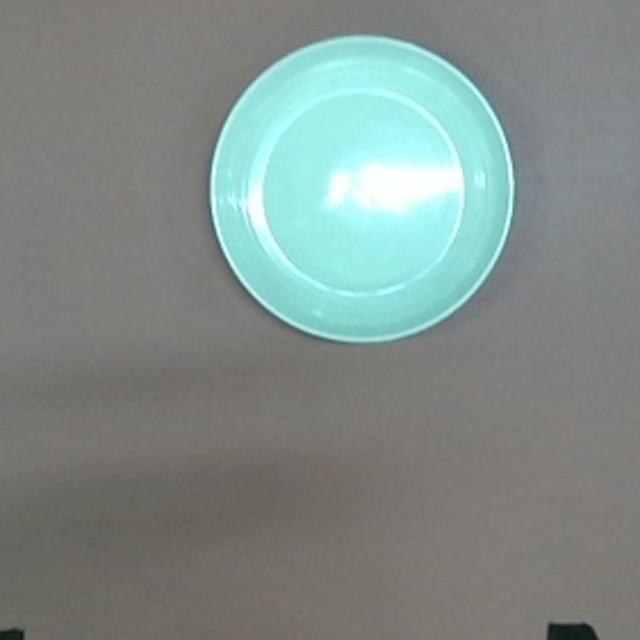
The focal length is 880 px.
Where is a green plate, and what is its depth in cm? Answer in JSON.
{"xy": [363, 162], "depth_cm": 59.1}
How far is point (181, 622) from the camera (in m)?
0.63
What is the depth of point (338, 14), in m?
0.59
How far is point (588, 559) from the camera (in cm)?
61.5
